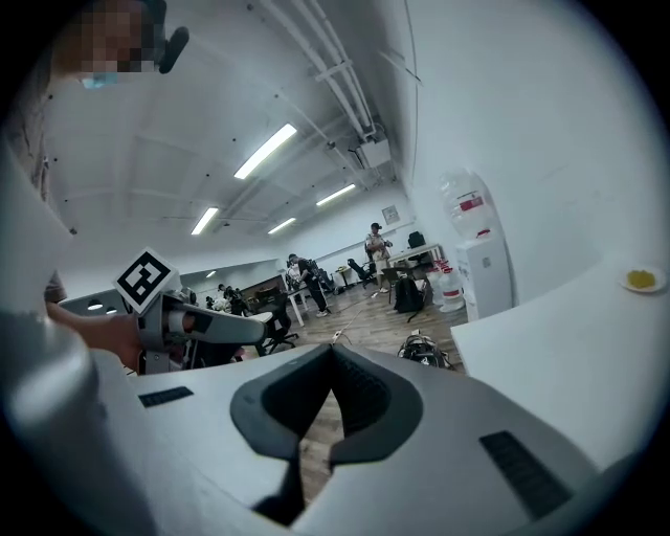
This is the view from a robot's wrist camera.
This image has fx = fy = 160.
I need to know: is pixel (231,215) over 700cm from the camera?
No

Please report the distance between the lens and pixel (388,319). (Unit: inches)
Roughly 85.9in

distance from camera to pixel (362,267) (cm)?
Roughly 510.3cm

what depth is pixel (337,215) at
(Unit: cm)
Roughly 531.4cm

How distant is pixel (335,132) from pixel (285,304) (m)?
Roughly 3.253m

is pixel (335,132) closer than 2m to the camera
No

